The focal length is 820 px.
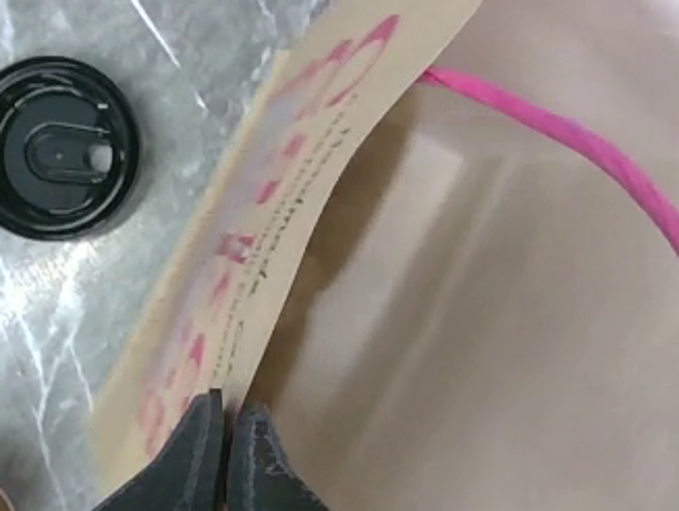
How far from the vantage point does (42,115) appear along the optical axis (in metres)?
0.402

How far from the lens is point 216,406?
13.3 centimetres

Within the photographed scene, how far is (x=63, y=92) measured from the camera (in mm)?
400

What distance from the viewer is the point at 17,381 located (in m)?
0.409

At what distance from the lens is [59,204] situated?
405 millimetres

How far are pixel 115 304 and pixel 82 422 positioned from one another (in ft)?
0.213

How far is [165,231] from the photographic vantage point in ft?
1.374

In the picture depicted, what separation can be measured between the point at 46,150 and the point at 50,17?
69 millimetres

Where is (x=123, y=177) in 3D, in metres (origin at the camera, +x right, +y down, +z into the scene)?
(-0.108, -0.039, 0.404)

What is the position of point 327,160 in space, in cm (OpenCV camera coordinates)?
(-0.3, -1.7, 15.4)

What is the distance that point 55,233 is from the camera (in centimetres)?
40.0

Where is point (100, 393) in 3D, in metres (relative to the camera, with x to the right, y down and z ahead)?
(-0.121, 0.070, 0.401)

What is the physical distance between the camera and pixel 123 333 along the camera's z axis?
0.416 meters

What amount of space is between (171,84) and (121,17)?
1.65 inches

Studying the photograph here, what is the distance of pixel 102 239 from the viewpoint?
41.5 centimetres
